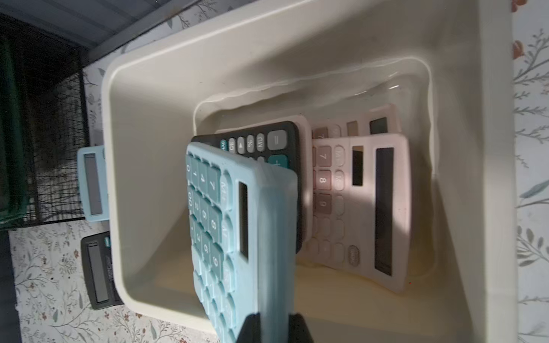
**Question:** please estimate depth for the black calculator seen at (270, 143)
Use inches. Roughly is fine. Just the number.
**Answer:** 10

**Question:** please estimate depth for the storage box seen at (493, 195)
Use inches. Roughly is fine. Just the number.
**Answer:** 5

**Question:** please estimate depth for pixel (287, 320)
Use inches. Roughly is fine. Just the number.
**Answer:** 3

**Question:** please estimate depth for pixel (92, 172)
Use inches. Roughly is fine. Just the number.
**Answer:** 17

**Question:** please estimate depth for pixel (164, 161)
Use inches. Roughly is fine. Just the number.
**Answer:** 11

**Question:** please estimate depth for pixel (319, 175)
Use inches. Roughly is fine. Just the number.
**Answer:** 10

